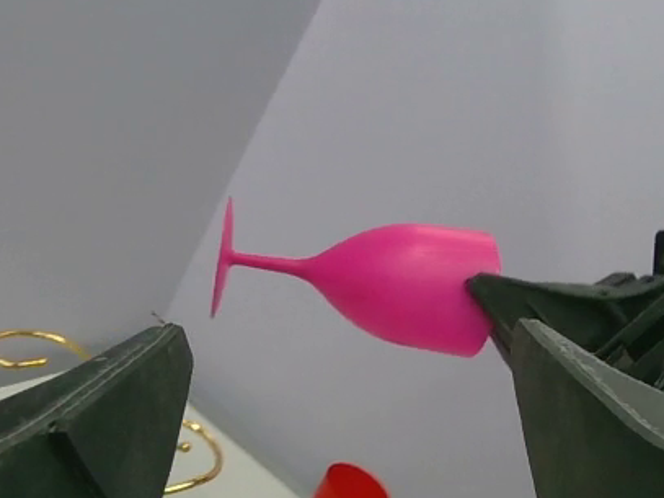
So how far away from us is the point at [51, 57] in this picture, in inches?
26.3
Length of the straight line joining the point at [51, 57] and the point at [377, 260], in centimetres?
46.7
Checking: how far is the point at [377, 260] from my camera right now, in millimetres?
387
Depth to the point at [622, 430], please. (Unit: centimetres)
8.0
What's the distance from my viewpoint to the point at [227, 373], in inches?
41.9
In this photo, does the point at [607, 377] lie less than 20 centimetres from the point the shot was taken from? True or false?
True.
